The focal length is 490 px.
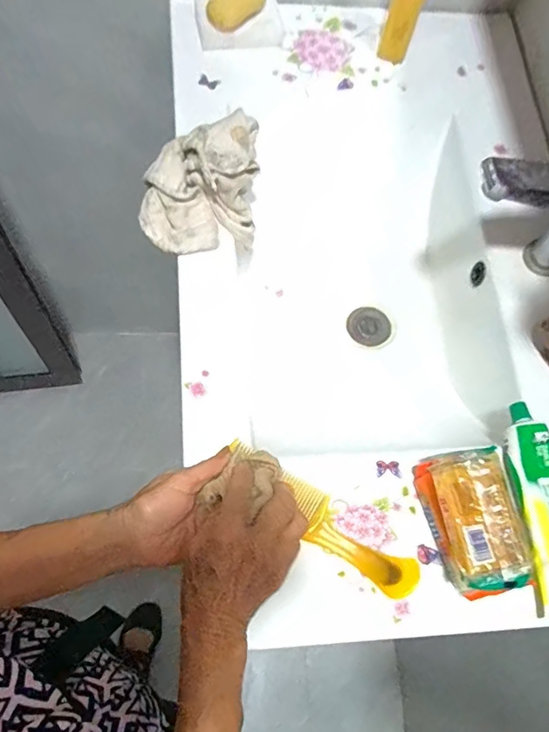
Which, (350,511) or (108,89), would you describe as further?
(108,89)

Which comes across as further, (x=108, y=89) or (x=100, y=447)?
(x=100, y=447)

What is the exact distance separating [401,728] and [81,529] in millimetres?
1078

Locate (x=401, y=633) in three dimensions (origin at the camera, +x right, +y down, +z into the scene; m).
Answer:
(0.112, 0.238, 0.392)

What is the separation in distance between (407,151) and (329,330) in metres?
0.256

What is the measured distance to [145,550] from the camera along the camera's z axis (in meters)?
0.354

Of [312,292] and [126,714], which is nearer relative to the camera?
[126,714]

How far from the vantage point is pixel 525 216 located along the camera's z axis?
62.4 centimetres

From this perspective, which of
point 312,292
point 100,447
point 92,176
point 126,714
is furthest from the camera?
point 100,447

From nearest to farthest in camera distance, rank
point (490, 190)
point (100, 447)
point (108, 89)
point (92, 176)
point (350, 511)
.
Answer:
point (350, 511) → point (490, 190) → point (108, 89) → point (92, 176) → point (100, 447)

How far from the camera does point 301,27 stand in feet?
2.547

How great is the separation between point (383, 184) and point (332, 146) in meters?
0.086

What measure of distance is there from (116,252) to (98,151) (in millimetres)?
239

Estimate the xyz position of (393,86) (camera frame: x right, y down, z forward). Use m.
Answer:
(0.151, -0.340, 0.739)

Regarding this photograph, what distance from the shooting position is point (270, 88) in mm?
717

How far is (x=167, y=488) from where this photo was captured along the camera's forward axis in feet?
1.194

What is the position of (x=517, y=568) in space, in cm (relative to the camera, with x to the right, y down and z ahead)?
(19.8, 16.8, 37.7)

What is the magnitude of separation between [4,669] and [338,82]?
0.746 m

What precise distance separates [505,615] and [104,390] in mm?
1149

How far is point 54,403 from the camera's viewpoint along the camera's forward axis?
1308 mm

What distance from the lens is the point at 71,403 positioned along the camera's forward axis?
1.315m

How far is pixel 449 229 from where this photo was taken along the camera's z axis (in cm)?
73.4

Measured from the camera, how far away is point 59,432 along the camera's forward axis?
4.283 ft
